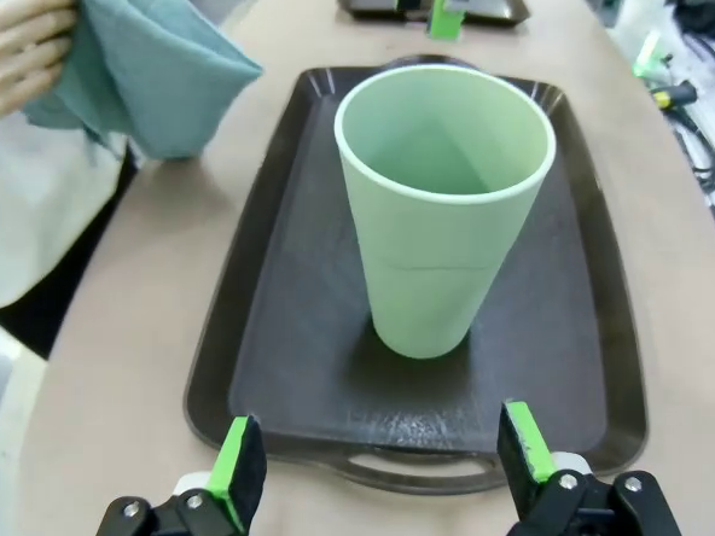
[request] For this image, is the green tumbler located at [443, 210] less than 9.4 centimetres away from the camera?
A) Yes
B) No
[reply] B
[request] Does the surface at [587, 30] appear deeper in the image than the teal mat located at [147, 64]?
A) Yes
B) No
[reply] A
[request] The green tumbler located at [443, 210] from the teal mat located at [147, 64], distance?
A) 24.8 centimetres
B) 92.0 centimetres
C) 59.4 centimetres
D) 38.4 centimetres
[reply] A
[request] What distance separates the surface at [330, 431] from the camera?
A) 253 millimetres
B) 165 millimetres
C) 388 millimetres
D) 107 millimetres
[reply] A
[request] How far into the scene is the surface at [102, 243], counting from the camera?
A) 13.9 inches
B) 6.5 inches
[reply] A
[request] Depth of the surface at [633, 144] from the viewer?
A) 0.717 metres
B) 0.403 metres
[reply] B
